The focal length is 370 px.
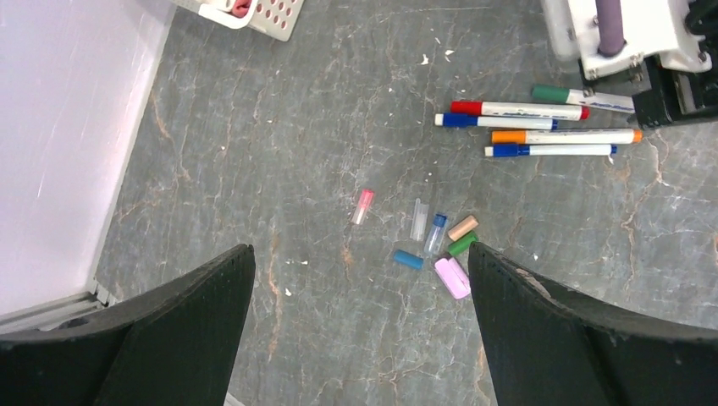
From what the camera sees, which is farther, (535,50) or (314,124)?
(314,124)

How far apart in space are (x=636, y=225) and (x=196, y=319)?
36.7 cm

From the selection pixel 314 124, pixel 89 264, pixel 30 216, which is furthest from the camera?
pixel 89 264

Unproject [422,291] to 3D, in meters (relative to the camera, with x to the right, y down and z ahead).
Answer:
(0.063, 0.095, 0.397)

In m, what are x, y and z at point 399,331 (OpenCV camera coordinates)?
(0.039, 0.144, 0.410)

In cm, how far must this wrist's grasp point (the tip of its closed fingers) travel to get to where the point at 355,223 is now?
26.3

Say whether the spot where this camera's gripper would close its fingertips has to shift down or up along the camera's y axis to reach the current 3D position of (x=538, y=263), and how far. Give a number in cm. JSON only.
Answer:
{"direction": "down", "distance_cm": 3.9}

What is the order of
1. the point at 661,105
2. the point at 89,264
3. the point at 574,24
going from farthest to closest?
1. the point at 89,264
2. the point at 661,105
3. the point at 574,24

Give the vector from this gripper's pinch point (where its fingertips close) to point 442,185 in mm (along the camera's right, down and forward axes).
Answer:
(83, -38, 232)

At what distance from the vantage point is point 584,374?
0.230 feet

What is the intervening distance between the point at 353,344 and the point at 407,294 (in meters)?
0.094

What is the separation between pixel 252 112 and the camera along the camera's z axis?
0.457 meters

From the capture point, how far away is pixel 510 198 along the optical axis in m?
0.359

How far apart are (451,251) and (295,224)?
0.190 m

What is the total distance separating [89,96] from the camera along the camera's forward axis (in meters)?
0.475

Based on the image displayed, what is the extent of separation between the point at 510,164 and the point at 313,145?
0.217 metres

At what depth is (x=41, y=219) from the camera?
0.499 m

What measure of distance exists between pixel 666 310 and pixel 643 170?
126 millimetres

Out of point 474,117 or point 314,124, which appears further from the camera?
point 314,124

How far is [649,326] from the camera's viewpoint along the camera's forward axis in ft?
0.222

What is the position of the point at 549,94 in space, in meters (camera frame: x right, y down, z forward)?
(0.169, -0.101, 0.333)

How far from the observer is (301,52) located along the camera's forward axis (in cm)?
42.7

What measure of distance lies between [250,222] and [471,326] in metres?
0.293

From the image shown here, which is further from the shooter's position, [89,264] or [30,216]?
[89,264]

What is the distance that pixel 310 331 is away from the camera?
0.451 metres

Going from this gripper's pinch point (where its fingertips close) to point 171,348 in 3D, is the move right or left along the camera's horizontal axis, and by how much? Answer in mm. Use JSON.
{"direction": "left", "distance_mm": 43}

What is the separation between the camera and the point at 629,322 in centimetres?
7.1
